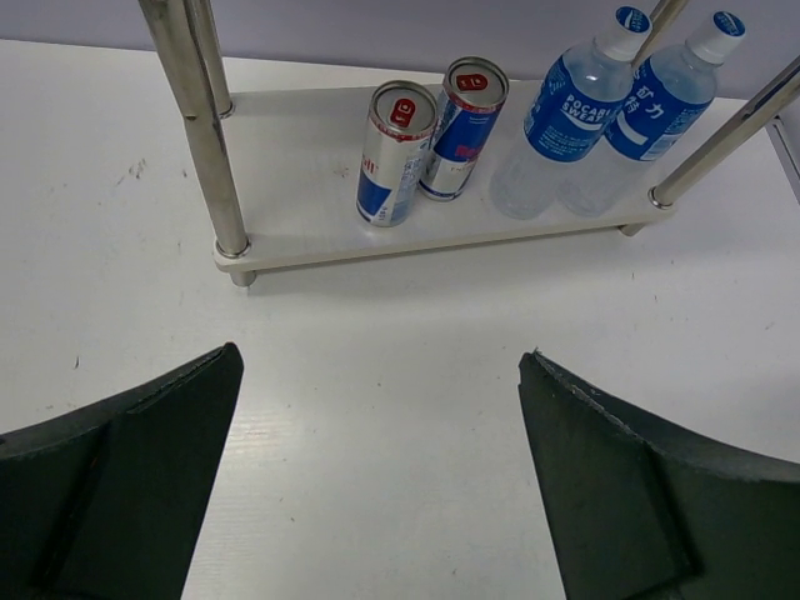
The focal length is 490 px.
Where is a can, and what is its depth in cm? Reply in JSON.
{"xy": [473, 94], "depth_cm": 37.7}
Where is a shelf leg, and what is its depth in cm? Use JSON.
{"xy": [170, 18], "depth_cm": 21.3}
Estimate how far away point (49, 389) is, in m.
0.428
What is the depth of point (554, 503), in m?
0.117
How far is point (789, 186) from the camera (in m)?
0.686
